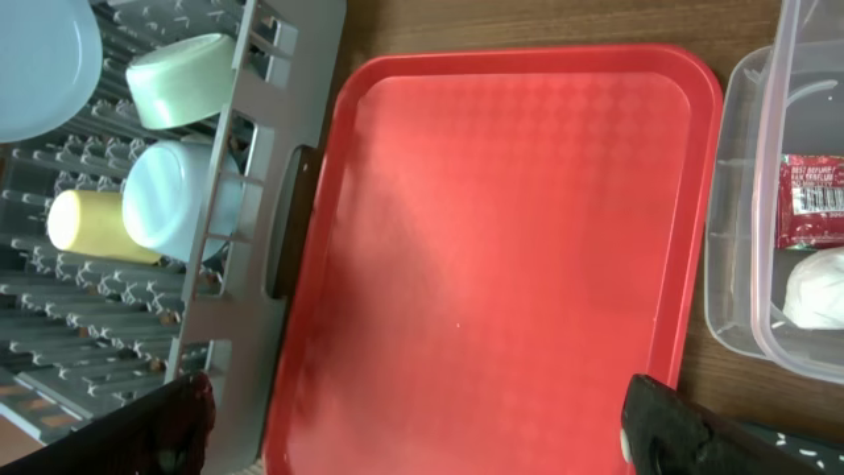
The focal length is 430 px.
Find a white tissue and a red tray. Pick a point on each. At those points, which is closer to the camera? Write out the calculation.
White tissue: pixel (813, 309), depth ≈ 21.7 cm
Red tray: pixel (493, 294), depth ≈ 32.1 cm
Comparison: 21.7 < 32.1
Closer to the camera: white tissue
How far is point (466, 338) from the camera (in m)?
0.326
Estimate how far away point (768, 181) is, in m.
0.177
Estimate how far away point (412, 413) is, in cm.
33.5
